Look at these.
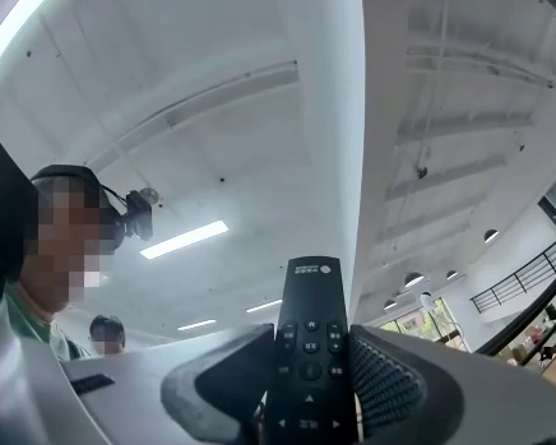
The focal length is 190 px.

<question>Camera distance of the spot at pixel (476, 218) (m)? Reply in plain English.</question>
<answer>I'd say 4.49 meters.</answer>
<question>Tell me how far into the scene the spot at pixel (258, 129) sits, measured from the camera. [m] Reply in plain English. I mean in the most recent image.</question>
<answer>Its depth is about 2.19 meters.</answer>
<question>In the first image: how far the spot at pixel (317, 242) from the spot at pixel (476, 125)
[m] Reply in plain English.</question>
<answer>Around 4.09 meters.</answer>
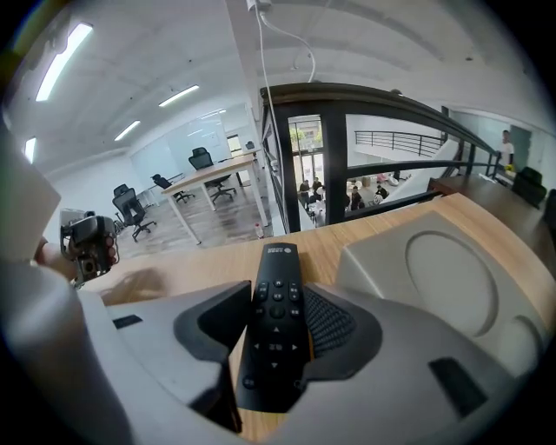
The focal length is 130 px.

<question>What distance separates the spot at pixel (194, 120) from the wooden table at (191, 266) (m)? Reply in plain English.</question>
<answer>About 5.35 meters, straight-line.</answer>
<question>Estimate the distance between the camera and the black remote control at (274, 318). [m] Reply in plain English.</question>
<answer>The camera is 0.08 meters from the black remote control at (274, 318).</answer>
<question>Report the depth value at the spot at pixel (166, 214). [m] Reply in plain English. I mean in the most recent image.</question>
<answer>Roughly 2.89 meters.</answer>
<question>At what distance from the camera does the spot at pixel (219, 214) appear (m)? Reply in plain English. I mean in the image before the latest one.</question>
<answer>It's roughly 3.16 meters from the lens.</answer>
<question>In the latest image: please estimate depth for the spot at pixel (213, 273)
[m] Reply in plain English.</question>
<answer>The spot at pixel (213, 273) sits about 0.16 meters away.</answer>
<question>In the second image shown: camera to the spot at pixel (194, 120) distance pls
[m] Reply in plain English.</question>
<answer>Approximately 3.31 meters.</answer>
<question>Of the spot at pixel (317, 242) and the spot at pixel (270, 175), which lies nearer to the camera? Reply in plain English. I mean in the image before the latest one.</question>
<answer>The spot at pixel (270, 175) is closer.</answer>
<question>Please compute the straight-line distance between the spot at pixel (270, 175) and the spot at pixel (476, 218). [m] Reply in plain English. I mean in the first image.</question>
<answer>Around 7.08 meters.</answer>
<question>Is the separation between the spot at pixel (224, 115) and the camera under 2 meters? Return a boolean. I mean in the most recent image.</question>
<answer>False</answer>
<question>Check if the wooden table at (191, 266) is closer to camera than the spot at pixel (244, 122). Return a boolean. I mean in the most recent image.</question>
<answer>True</answer>
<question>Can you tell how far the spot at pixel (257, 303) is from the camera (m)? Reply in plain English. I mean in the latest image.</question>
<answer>0.09 meters, roughly.</answer>
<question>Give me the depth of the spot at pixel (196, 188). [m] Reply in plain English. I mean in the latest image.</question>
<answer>Estimated at 4.28 meters.</answer>
